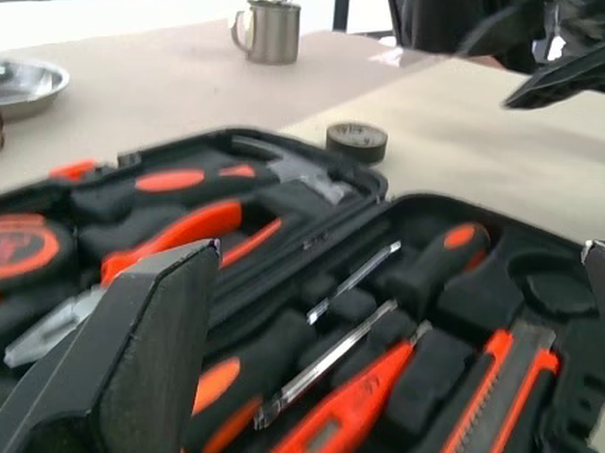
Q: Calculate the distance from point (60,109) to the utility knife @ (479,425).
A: 0.452 metres.
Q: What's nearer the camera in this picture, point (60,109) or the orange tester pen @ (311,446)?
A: The orange tester pen @ (311,446).
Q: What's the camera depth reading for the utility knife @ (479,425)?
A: 0.189 metres.
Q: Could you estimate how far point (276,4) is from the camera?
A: 0.685 metres.
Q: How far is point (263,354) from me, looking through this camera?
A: 0.209 metres.
